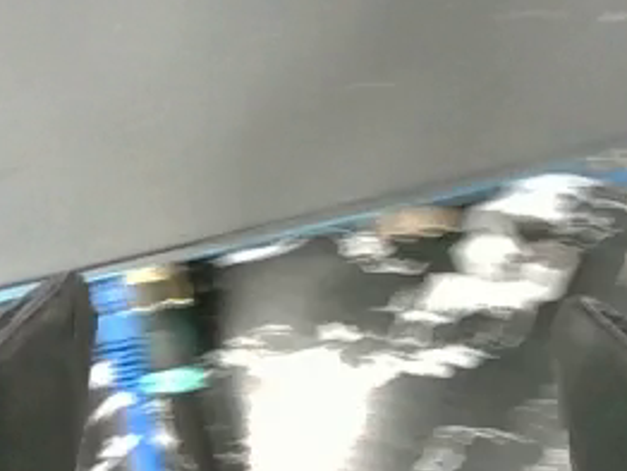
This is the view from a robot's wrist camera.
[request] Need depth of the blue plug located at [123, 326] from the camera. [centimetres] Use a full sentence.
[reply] The camera is separated from the blue plug located at [123, 326] by 25 centimetres.
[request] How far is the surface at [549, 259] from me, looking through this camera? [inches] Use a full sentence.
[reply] The surface at [549, 259] sits 10 inches from the camera.
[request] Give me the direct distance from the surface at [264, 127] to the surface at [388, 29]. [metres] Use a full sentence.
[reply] The 3D distance between the surface at [264, 127] and the surface at [388, 29] comes to 0.04 metres.
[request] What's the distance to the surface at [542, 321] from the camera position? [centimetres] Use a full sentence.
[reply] From where the picture was taken, the surface at [542, 321] is about 26 centimetres away.
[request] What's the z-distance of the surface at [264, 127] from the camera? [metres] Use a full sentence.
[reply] The distance from the camera to the surface at [264, 127] is 0.22 metres.
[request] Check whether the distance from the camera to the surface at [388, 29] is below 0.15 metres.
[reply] No
